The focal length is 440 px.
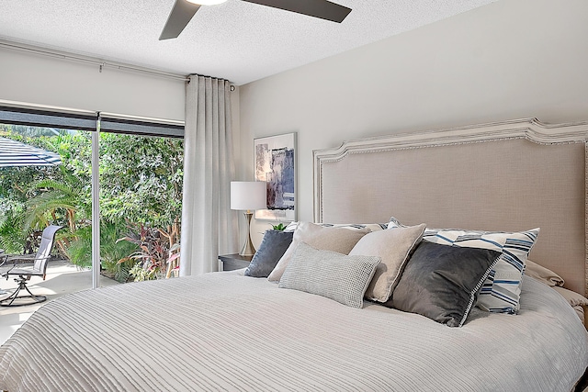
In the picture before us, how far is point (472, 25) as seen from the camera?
9.27 feet

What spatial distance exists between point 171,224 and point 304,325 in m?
2.95

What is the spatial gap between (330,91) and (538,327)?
8.37 feet

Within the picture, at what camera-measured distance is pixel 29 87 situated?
11.3ft

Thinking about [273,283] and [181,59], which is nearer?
[273,283]

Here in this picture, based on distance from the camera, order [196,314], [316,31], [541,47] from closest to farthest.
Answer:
[196,314]
[541,47]
[316,31]

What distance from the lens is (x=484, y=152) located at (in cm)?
266

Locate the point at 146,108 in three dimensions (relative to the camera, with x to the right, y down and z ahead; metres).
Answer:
(-1.37, -0.81, 4.09)

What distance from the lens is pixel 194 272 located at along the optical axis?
4238mm

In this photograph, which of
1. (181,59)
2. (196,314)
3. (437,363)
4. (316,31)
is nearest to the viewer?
(437,363)

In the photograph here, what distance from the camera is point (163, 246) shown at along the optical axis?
4.32 m

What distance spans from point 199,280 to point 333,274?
914 millimetres

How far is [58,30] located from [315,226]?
7.52 ft

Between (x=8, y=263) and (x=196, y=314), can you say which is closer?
(x=196, y=314)

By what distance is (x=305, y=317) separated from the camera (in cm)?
180

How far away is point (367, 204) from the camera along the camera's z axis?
130 inches

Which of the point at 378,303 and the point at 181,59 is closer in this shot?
the point at 378,303

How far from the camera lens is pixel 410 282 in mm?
1979

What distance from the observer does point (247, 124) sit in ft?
15.3

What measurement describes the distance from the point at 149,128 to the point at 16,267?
1625 millimetres

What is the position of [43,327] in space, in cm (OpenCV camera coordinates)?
(-110, 58, 192)

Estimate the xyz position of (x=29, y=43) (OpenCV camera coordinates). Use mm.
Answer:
(-2029, -1171, 3367)

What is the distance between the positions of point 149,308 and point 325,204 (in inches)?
77.5
